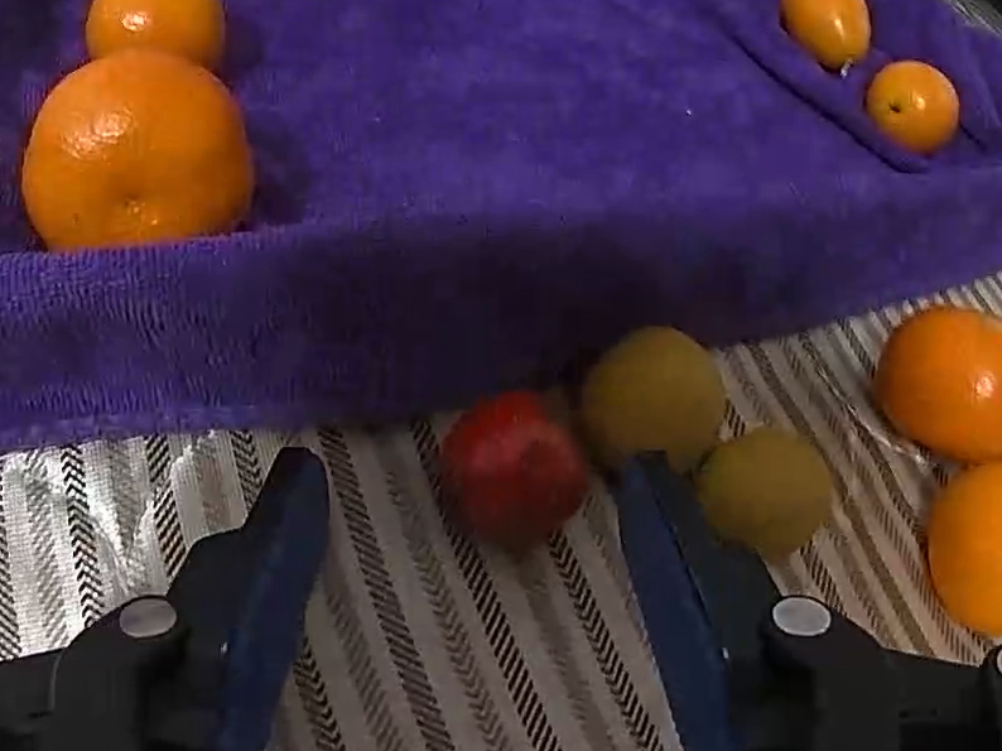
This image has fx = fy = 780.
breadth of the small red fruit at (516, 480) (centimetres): 2.2
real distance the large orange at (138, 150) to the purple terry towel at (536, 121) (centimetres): 10.4
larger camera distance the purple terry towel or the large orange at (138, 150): purple terry towel
